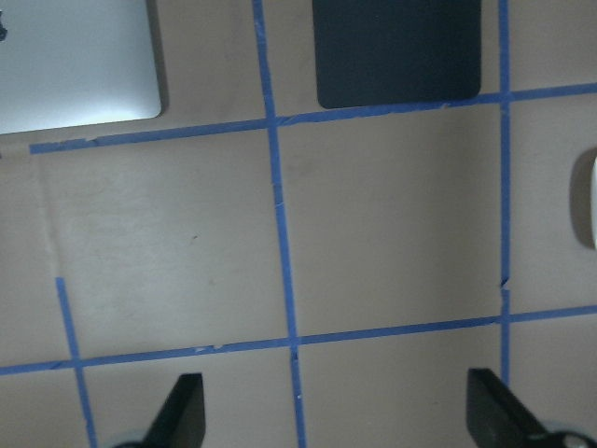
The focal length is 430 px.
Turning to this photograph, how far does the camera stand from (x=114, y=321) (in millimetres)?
473

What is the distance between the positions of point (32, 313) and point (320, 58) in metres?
0.406

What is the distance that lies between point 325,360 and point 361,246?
0.138m

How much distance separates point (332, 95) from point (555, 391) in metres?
0.423

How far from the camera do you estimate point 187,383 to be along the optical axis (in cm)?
13.8

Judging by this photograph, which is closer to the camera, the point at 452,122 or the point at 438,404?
the point at 452,122

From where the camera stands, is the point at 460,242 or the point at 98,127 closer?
the point at 98,127

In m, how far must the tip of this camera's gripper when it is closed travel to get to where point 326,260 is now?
0.306

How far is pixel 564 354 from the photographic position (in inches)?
19.39

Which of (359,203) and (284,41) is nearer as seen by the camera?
(284,41)

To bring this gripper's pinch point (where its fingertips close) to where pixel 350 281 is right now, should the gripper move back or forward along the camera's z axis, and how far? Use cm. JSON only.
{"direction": "forward", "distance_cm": 31.0}

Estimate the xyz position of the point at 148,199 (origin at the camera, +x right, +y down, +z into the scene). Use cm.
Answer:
(-15.6, -2.7, 44.8)

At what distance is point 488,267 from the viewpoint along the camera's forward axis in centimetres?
47.0

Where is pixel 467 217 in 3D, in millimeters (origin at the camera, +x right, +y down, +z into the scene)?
(178, -8, 458)

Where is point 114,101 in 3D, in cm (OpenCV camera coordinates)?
(-18.2, -12.2, 42.4)

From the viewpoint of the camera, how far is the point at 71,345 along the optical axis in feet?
1.566

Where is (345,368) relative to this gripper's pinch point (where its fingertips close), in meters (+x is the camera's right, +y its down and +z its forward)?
(0.040, 0.104, 0.331)

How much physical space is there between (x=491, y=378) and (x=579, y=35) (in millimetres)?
431

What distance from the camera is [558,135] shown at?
44.3 cm

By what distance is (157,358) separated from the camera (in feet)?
1.586

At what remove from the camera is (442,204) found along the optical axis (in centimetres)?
45.5

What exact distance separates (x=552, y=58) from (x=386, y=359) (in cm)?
35.8

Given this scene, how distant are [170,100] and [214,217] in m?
0.124

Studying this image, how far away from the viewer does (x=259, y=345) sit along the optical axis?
483mm

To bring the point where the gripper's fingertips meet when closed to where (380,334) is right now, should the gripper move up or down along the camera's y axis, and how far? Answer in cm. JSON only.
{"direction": "down", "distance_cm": 6.4}
